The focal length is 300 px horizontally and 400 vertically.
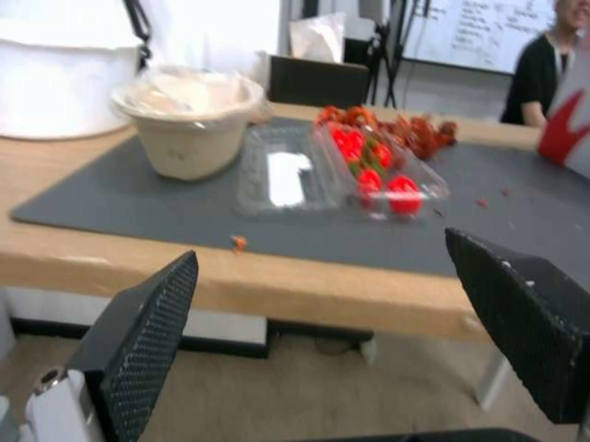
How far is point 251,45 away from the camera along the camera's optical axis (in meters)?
0.730

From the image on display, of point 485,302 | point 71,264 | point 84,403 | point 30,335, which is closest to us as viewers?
point 84,403

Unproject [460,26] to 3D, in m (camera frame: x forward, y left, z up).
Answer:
(2.245, -1.264, 1.127)

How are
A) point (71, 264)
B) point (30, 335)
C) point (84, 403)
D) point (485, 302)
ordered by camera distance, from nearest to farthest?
point (84, 403) < point (485, 302) < point (71, 264) < point (30, 335)

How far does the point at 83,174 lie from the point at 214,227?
0.170m

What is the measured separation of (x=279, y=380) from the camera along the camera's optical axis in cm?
108.3

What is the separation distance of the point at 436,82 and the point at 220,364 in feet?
8.200

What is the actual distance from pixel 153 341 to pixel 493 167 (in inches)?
21.11

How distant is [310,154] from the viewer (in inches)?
15.46

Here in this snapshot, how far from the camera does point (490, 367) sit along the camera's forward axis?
1063 mm

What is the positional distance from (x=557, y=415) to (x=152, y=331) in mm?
104

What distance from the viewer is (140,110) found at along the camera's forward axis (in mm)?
252

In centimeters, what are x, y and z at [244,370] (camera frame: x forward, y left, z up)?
(110.4, 18.0, -40.8)

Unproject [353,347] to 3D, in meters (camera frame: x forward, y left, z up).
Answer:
(1.239, -0.247, -0.387)

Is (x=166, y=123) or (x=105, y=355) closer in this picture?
(x=105, y=355)

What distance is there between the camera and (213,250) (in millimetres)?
231

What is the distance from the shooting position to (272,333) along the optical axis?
1.231m

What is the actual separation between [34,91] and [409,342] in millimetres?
1340

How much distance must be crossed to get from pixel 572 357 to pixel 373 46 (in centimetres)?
232.8

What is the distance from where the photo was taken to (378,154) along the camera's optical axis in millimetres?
366

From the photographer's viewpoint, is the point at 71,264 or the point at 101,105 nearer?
the point at 71,264

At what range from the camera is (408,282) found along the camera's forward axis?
8.71 inches

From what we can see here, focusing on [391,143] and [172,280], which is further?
[391,143]
